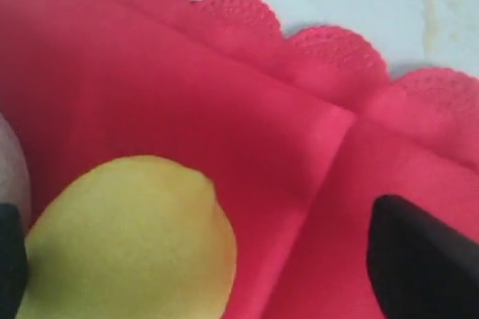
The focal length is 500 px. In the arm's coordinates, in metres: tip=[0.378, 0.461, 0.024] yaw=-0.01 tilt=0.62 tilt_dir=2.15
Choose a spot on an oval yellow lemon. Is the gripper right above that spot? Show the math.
Oval yellow lemon: pixel (125, 265)
Going straight down, the gripper lands at: (198, 237)
Gap right in the picture ≈ -0.014 m
Gap up in the picture ≈ -0.006 m
Picture right, in the arm's axes = (cos(yaw), sin(yaw)) = (cos(-0.01), sin(-0.01)) = (1.000, -0.010)
Picture up, in the arm's axes = (-sin(yaw), cos(yaw)) = (0.010, 1.000)
Move = gap right × picture right + gap up × picture up = -0.014 × (1.000, -0.010) + (-0.006) × (0.010, 1.000) = (-0.014, -0.006) m
New position = tip + move = (0.378, 0.461) + (-0.014, -0.006) = (0.364, 0.455) m
Distance to move = √((-0.014)² + (-0.006)²) = 0.015 m
Lined up (within 0.02 m)? 0.015 < 0.02, so yes
